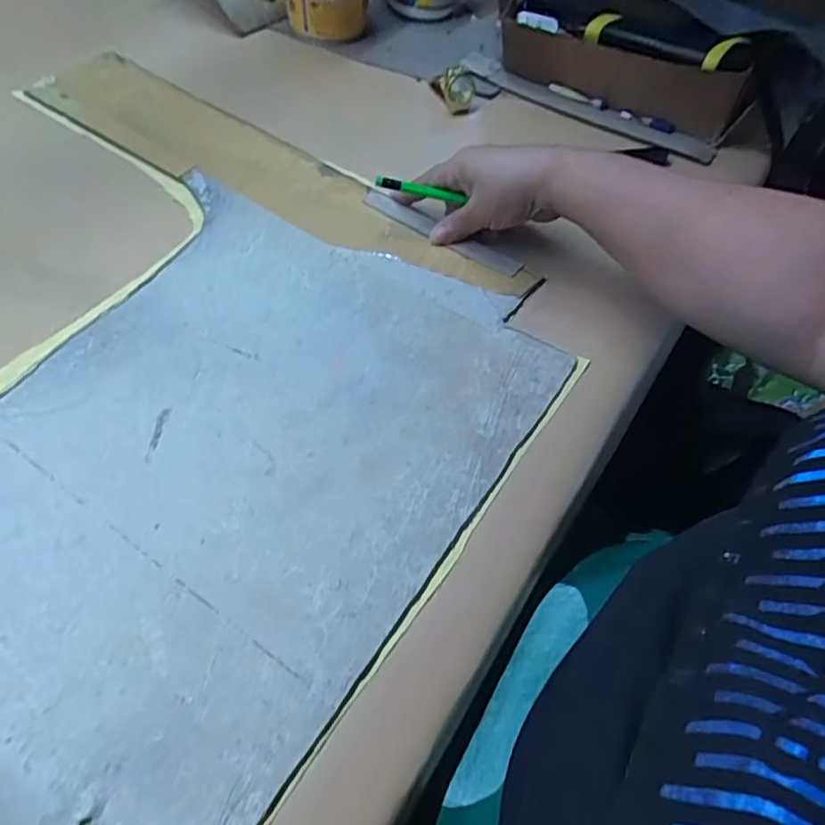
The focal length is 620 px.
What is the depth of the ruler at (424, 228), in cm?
46.3
